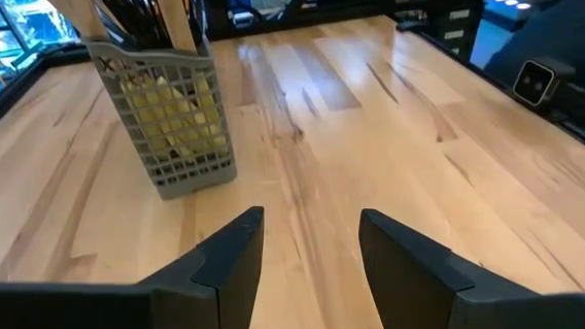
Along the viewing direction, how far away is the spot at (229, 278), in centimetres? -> about 6.4 centimetres
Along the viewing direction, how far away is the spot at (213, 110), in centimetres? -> about 30.3 centimetres
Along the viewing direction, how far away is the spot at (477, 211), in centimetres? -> about 29.6 centimetres
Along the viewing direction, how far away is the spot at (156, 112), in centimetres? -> about 28.4 centimetres
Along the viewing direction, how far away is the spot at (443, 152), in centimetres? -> about 36.2 centimetres
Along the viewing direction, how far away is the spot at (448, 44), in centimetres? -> about 79.8 centimetres
